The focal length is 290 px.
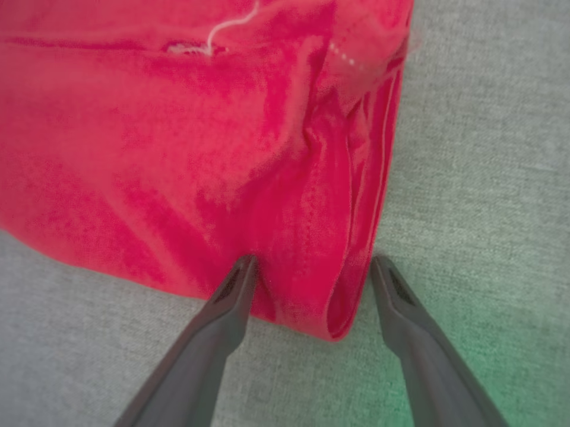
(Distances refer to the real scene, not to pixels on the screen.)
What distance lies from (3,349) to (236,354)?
0.360ft

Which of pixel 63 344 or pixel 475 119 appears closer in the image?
pixel 475 119

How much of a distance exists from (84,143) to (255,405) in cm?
11.7

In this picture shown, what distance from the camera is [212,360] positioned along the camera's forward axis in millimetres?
68

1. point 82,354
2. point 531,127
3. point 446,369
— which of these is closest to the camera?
point 446,369

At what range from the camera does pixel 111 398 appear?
112 mm

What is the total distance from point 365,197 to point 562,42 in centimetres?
8.6

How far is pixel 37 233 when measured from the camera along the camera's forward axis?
4.81 inches

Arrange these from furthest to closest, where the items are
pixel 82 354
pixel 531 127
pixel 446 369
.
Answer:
pixel 82 354 > pixel 531 127 > pixel 446 369

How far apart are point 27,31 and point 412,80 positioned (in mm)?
166

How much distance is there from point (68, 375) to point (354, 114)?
0.149m

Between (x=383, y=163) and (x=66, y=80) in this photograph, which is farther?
(x=66, y=80)

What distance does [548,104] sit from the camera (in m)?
0.088

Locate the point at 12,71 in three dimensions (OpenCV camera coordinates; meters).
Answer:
(-0.116, -0.061, 0.133)

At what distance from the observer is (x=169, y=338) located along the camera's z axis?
10.8 centimetres

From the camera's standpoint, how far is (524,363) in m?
0.079

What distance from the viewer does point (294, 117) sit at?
0.307 ft

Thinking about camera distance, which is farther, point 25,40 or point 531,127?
point 25,40

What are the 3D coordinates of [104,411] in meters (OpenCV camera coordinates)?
(-0.072, 0.079, 0.113)

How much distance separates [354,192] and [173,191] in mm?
64

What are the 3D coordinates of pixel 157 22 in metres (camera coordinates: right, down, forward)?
(-0.049, -0.073, 0.120)

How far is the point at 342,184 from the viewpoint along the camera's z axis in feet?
0.292

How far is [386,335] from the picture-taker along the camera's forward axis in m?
0.080
